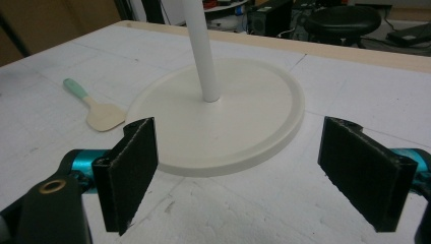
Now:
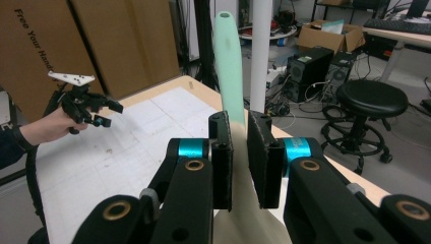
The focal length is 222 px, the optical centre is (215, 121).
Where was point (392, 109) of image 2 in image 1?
[366, 25]
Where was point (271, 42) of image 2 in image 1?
[229, 12]
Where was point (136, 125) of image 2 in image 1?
[47, 65]
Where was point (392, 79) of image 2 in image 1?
hidden
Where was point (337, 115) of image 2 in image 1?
hidden
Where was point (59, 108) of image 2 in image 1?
out of view
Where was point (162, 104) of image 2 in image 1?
[87, 42]
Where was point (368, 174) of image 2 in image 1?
hidden
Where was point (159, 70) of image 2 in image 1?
hidden
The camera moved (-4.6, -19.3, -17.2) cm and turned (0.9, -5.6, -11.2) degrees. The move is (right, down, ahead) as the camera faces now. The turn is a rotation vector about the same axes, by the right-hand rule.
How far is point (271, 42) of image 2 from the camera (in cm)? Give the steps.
Match in image 1: (229, 12)
Lens distortion: small
Without the rotation = (229, 12) rotated by (-0.9, 5.6, 11.2) degrees = (272, 22)
Disparity in y = 22 - 42 = -20 px
Pixels from centre = 22 - 121 = -99 px
Depth = (focal length * move down - pixels from centre * move ahead) / disparity = (222 * (-19.3) - (-99) * (-17.2)) / (-20) = (-4284.6 - 1702.8) / (-20) = -5987.4 / (-20) = 299.4 cm
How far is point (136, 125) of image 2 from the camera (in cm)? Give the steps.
Match in image 1: (47, 65)
Lens distortion: small
Without the rotation = (47, 65) rotated by (-0.9, 5.6, 11.2) degrees = (92, 45)
Disparity in y = 45 - 125 = -80 px
Pixels from centre = 45 - 121 = -76 px
Depth = (focal length * move down - pixels from centre * move ahead) / disparity = (222 * (-19.3) - (-76) * (-17.2)) / (-80) = (-4284.6 - 1307.2) / (-80) = -5591.8 / (-80) = 69.9 cm
